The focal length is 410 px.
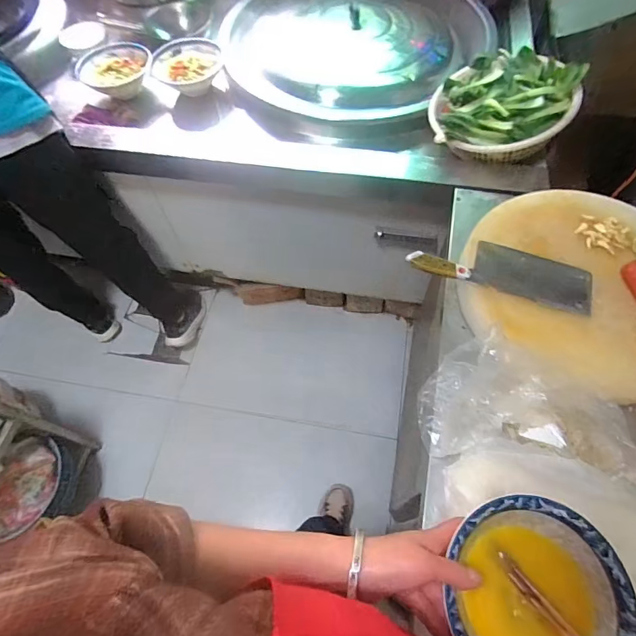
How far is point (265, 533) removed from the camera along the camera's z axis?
1.085 feet

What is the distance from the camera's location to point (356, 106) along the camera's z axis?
1.144m

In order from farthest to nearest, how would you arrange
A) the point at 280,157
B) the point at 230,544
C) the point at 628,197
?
the point at 628,197, the point at 280,157, the point at 230,544

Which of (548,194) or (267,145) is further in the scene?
(267,145)

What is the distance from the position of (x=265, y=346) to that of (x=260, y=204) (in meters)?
0.561

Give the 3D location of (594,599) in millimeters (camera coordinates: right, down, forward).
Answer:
(235, 239, 348)

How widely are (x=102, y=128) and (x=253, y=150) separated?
0.391 m

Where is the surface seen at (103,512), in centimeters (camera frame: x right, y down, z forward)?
(-15.7, 14.2, 29.9)

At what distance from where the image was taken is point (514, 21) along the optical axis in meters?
1.196

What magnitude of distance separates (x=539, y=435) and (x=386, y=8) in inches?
46.37

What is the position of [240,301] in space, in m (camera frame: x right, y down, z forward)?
(-0.313, -0.066, 1.639)

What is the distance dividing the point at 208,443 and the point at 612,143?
154.0 centimetres

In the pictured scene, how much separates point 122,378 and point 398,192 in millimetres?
1279

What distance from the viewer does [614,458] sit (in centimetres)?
57.2

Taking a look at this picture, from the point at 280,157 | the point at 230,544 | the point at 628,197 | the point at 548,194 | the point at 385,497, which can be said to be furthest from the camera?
the point at 628,197

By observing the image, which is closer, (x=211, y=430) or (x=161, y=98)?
(x=161, y=98)

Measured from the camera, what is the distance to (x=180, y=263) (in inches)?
58.90

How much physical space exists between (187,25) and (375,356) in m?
1.276

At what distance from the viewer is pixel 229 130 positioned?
3.790 feet

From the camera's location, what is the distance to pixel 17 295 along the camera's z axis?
1.765m

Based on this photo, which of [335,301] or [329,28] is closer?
[329,28]

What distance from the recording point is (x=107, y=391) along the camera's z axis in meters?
1.615

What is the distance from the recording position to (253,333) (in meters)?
1.679
